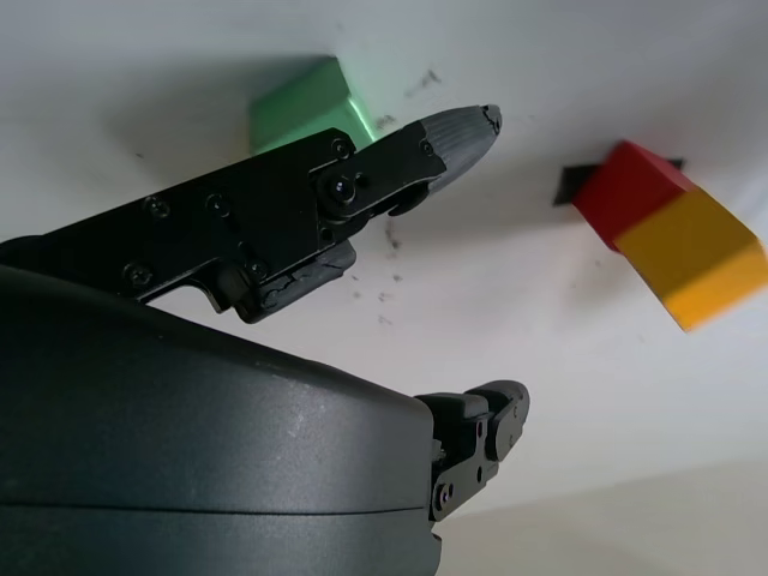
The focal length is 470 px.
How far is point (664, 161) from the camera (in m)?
0.274
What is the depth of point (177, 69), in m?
0.209
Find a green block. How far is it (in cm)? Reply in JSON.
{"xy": [316, 102], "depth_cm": 19.4}
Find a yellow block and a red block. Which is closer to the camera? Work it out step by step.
Yellow block: pixel (694, 255), depth ≈ 22.2 cm
Red block: pixel (636, 180), depth ≈ 25.7 cm
Comparison: 22.2 < 25.7
Closer: yellow block
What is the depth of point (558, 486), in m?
0.629
